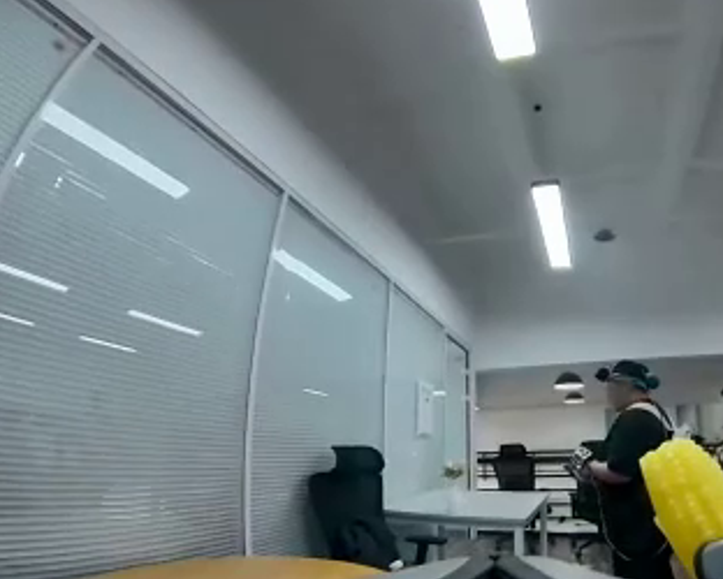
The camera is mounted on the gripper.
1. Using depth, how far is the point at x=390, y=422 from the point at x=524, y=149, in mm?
It's about 2486 mm.
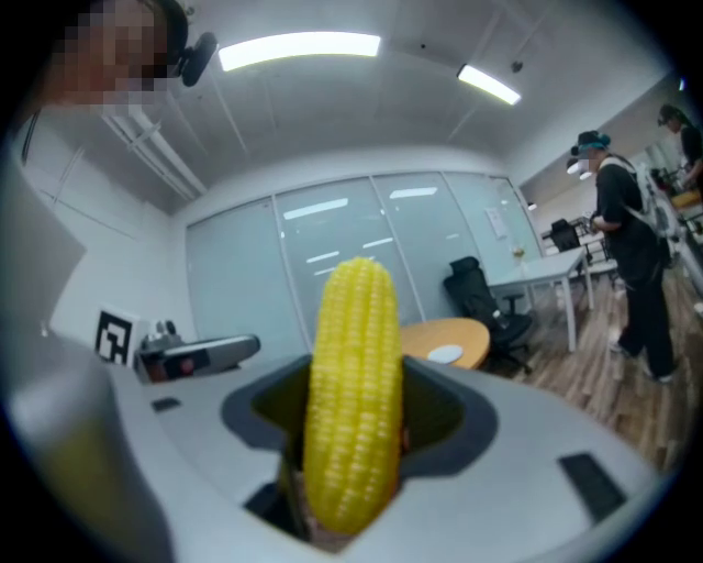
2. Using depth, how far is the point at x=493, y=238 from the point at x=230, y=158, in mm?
It's about 3588 mm.
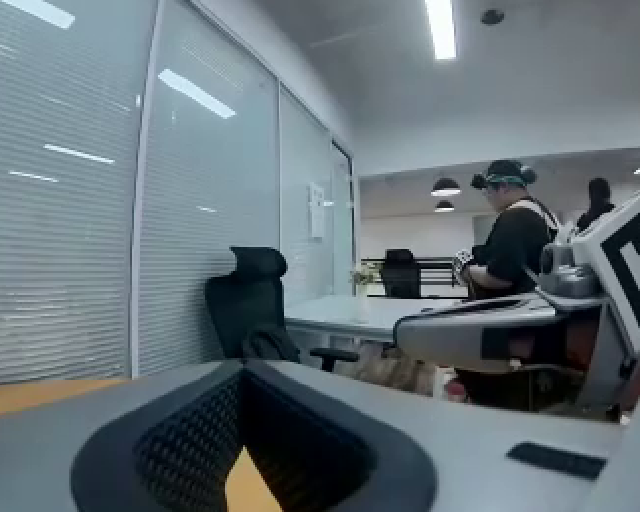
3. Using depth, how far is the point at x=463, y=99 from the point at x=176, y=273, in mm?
It's about 3789 mm.
